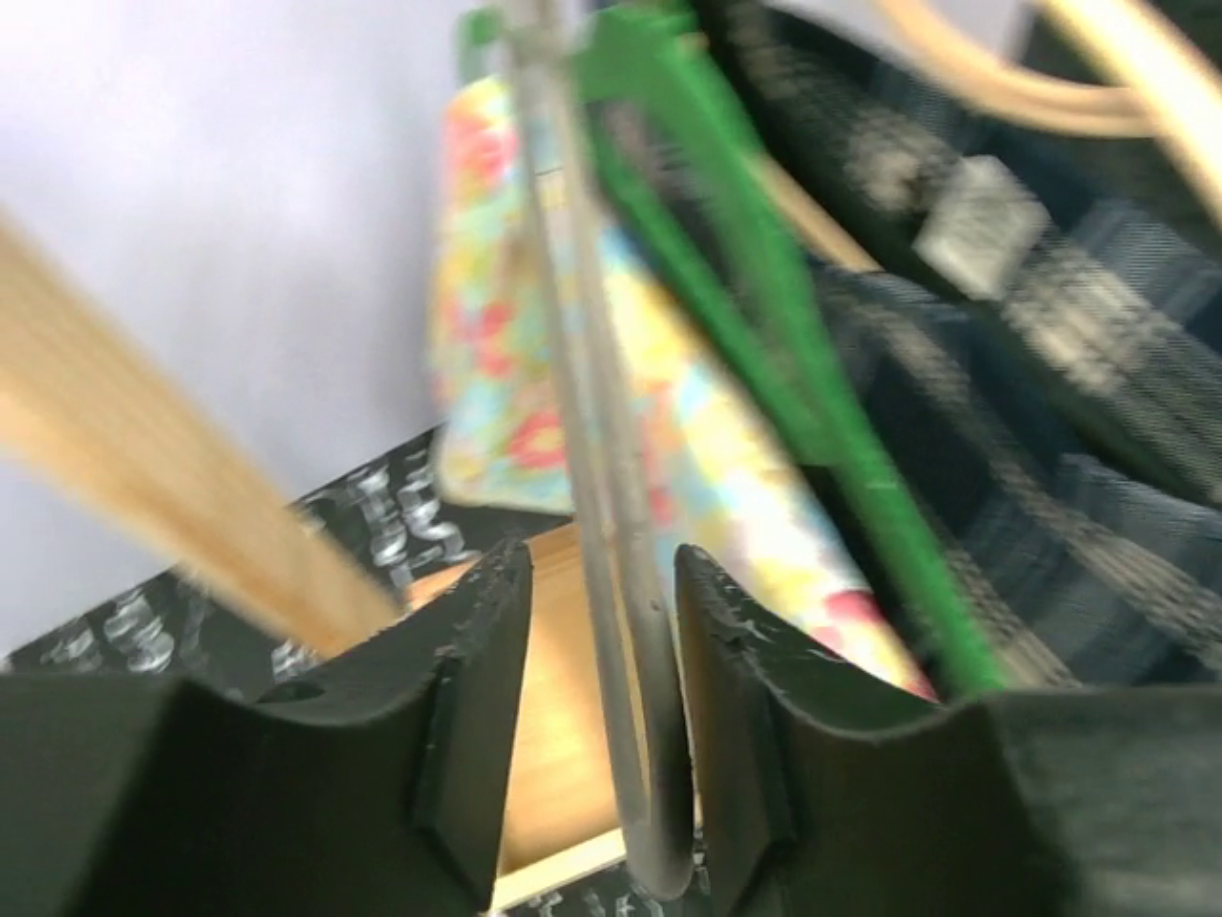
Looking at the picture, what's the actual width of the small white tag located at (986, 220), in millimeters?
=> 33 mm.
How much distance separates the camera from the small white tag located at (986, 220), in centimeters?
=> 23.6 cm.
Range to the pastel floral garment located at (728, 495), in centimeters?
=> 23.8 cm.
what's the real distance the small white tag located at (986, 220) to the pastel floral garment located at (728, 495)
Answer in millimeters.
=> 121 mm.
